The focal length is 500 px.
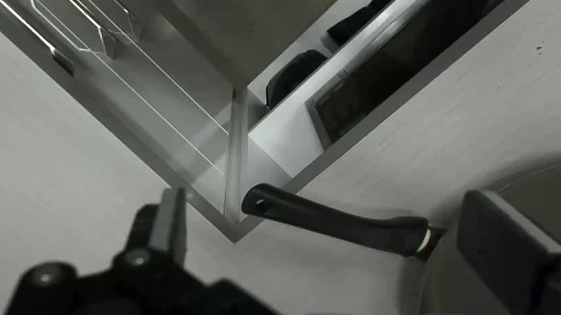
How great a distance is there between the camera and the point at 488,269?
0.152 m

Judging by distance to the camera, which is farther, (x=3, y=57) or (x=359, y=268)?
(x=359, y=268)

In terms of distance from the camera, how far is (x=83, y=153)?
0.506 m

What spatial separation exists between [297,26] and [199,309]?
1372 millimetres

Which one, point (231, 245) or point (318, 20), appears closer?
point (231, 245)

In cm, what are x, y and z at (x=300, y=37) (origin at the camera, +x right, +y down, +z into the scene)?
(5.3, -33.6, 141.4)

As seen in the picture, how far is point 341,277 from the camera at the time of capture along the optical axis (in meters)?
0.574

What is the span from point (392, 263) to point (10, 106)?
0.439 meters

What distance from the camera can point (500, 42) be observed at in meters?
0.482

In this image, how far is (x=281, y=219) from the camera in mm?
443

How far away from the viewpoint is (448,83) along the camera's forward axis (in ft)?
1.622

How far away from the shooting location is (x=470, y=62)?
48.8 centimetres

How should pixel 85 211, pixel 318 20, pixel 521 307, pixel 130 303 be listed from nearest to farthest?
pixel 130 303 < pixel 521 307 < pixel 85 211 < pixel 318 20

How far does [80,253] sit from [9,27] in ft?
0.837

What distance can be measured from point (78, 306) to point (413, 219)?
43.3cm

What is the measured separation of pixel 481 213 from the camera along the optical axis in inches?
6.12

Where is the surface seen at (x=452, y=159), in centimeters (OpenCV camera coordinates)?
(17.1, 0.2, 52.4)

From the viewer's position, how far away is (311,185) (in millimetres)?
528

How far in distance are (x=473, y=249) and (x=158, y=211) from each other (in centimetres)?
9.6

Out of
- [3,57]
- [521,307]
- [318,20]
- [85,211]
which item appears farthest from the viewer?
[318,20]

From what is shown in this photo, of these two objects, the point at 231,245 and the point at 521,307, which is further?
the point at 231,245

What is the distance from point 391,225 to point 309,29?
1.019m

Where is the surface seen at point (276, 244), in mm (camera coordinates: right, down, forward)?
(-5, 96, 555)
